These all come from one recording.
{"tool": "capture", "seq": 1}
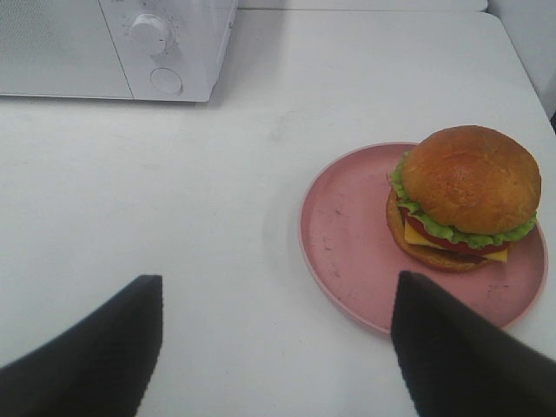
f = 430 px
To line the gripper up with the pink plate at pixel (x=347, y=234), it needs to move 7 cm to the right.
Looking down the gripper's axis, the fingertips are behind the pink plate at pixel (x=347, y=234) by 24 cm.
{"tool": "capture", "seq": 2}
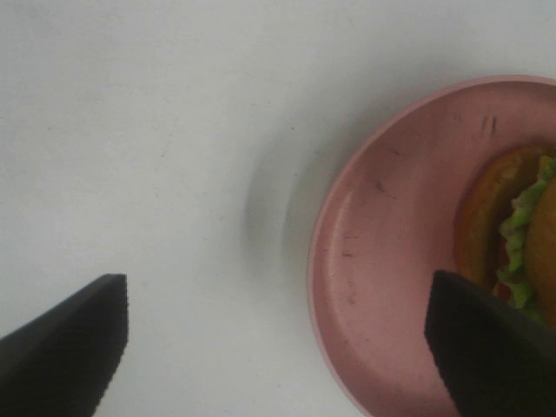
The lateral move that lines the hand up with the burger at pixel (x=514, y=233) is 12 cm to the right.
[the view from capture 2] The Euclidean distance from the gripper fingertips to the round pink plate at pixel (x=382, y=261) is 13 cm.
